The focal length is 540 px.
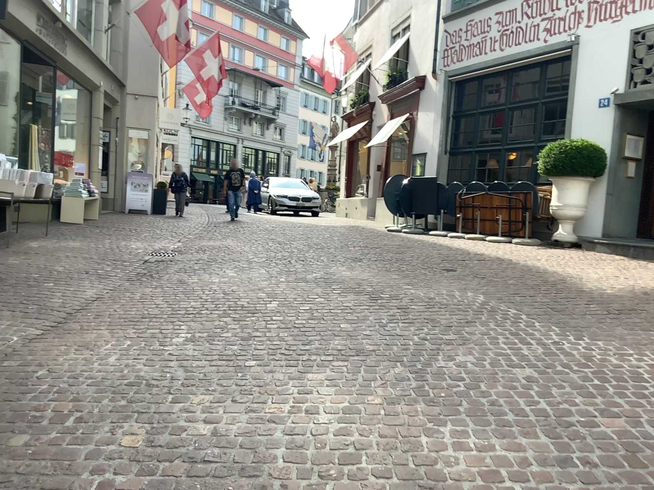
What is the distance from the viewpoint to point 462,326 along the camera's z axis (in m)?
4.22

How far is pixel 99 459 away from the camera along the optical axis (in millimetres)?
2287

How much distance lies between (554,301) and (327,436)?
10.6ft

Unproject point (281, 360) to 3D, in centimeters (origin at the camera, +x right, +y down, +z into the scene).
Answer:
(-26, 73, 344)

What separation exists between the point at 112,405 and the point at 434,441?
1630mm

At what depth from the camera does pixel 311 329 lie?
4141mm

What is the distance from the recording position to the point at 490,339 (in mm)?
3873

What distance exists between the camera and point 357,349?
3.66 meters

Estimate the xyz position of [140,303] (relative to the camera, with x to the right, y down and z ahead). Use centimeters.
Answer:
(-162, 52, 482)

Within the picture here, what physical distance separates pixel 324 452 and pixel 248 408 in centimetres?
56

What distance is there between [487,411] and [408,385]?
0.47 meters

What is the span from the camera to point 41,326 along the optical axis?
406 centimetres

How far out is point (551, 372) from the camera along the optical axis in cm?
322

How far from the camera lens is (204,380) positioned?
10.2ft

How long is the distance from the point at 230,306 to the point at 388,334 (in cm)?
155

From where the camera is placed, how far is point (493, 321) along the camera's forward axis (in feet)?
14.2

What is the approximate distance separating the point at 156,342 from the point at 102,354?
0.38 m

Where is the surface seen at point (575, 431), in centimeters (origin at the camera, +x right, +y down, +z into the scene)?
(119, 88, 253)
